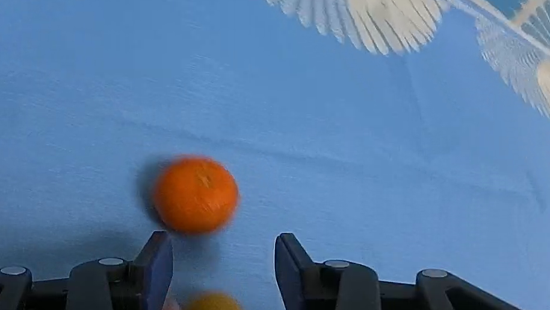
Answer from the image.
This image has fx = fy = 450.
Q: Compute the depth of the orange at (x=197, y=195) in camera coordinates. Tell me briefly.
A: Its depth is about 19 centimetres.
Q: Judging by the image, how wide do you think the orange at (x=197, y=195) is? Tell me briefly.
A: Approximately 4 centimetres.
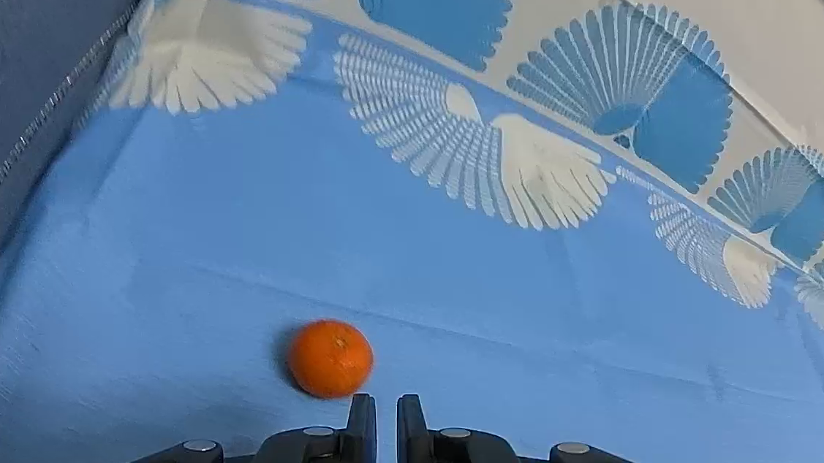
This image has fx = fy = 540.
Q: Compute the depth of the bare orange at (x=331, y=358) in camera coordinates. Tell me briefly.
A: Its depth is about 23 centimetres.
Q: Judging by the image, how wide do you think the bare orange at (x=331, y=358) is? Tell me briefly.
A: Approximately 4 centimetres.
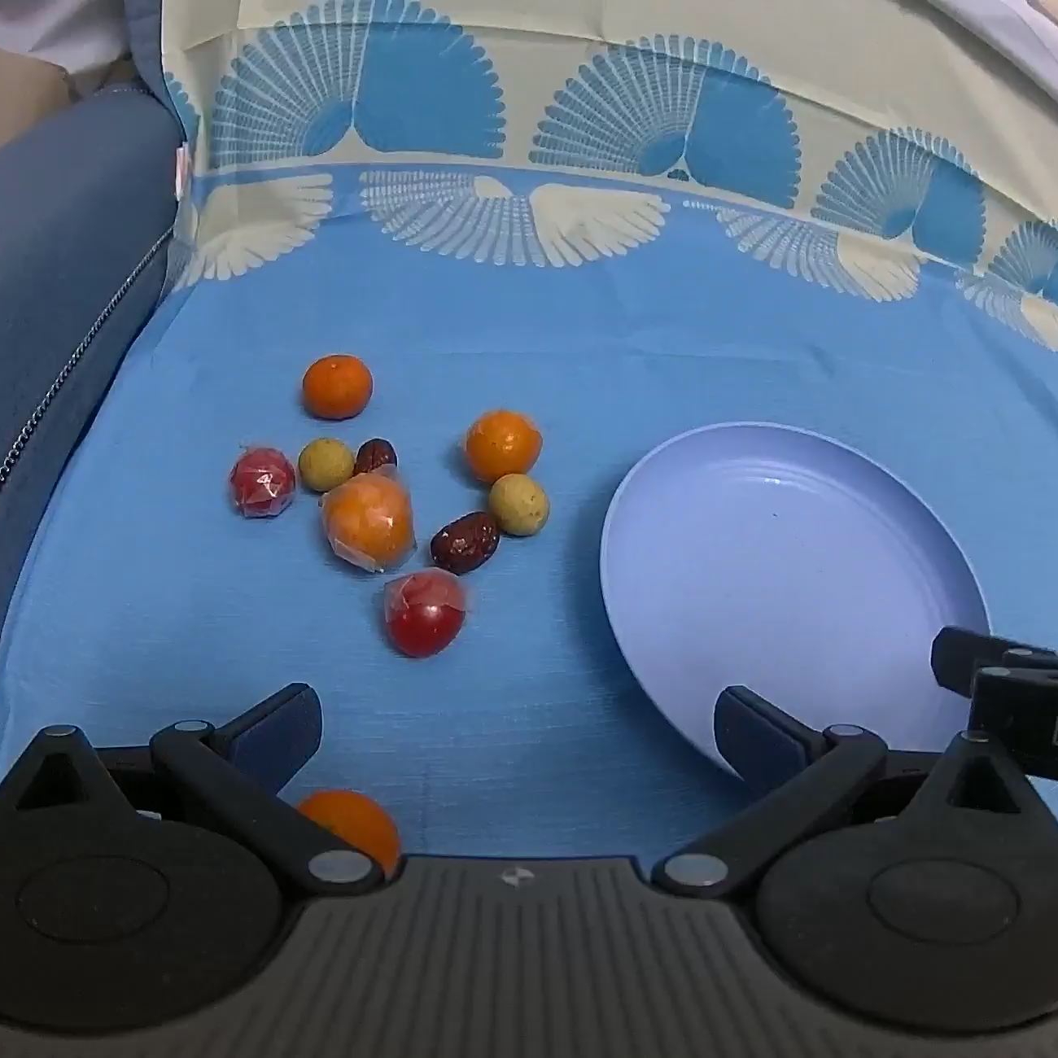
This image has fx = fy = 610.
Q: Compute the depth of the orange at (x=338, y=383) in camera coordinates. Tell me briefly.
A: Its depth is about 30 centimetres.
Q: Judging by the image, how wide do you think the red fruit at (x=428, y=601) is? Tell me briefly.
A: Approximately 3 centimetres.
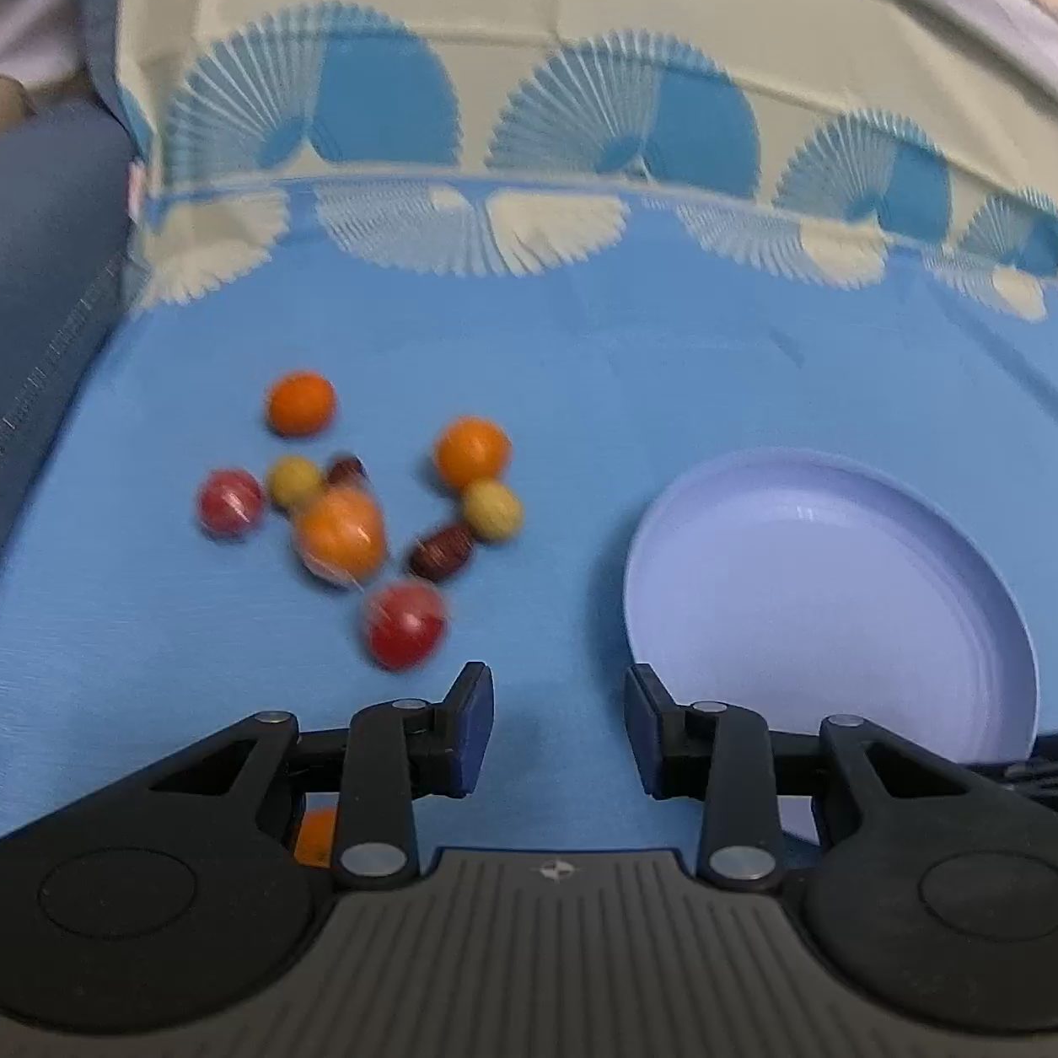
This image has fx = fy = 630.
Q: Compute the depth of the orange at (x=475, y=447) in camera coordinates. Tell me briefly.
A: Its depth is about 28 centimetres.
